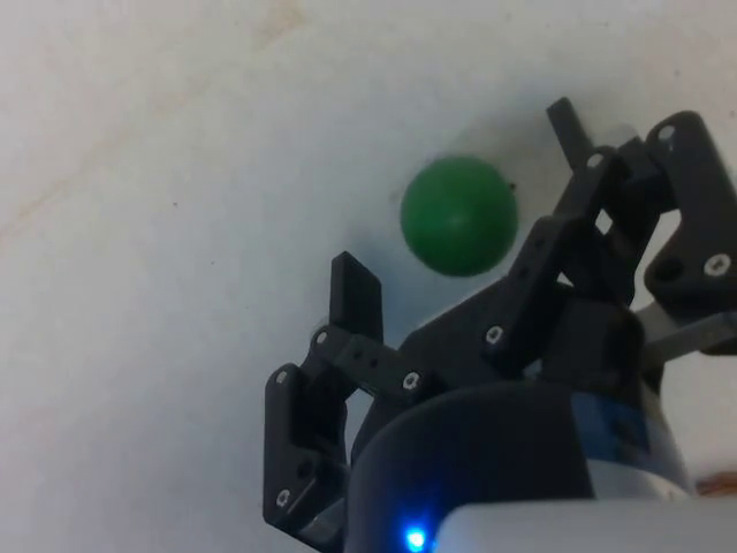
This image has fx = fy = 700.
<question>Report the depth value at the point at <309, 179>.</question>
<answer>27.4 centimeters</answer>
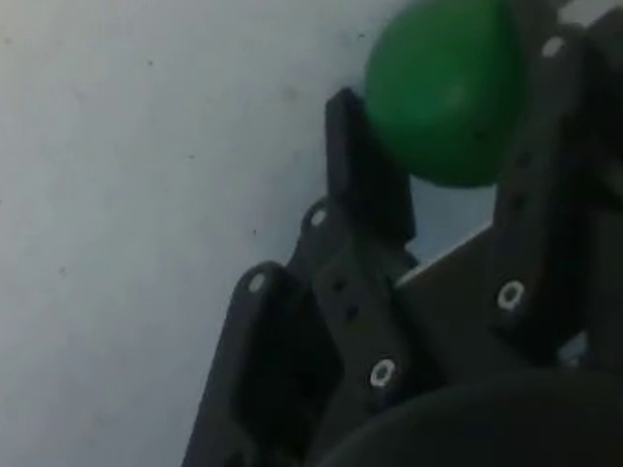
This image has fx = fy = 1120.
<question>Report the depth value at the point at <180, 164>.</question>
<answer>28.6 centimeters</answer>
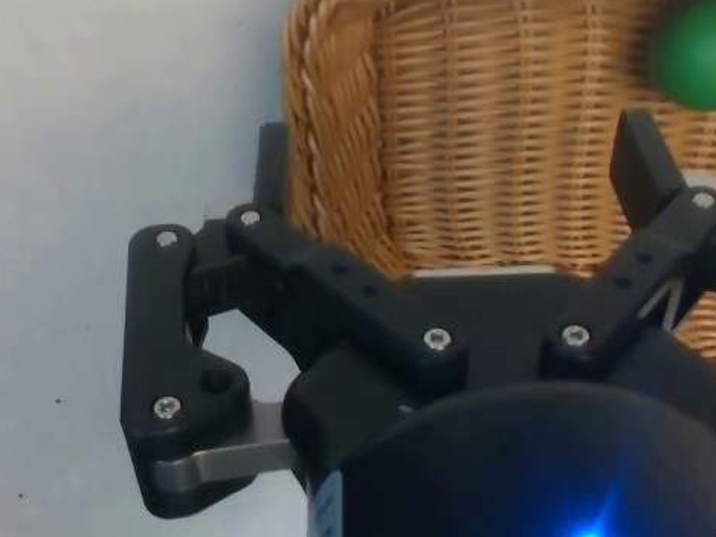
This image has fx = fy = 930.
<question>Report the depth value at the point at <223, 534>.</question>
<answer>56.7 centimeters</answer>
